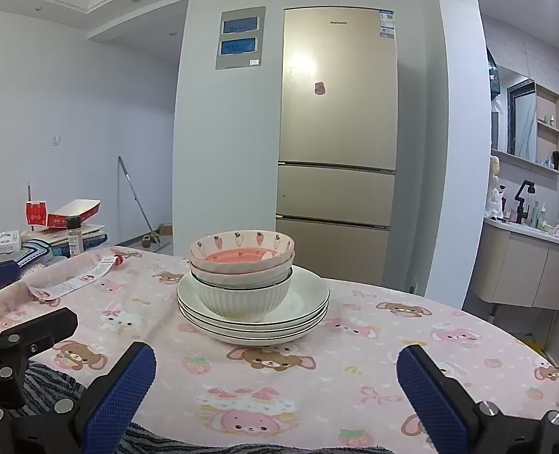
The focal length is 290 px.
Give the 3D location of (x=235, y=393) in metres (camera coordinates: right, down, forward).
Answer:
(-0.042, 0.155, 0.235)

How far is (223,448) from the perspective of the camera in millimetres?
154

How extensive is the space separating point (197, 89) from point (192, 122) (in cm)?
24.7

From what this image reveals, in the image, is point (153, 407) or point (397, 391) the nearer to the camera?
point (153, 407)

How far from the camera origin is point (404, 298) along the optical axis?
0.48 meters

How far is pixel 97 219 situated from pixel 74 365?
9.678 feet

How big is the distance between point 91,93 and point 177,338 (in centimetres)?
305.5

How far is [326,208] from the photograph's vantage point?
1.26 m

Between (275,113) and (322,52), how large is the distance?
65.8 centimetres

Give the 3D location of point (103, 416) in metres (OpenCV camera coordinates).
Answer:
(-0.052, 0.054, 0.059)

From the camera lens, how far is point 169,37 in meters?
2.50

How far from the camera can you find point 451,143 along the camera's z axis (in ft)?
3.69

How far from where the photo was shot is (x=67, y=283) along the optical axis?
1.413ft

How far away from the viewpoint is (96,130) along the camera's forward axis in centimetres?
243.5

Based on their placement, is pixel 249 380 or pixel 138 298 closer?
pixel 249 380

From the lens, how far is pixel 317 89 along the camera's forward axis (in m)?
1.17

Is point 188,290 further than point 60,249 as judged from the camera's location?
No

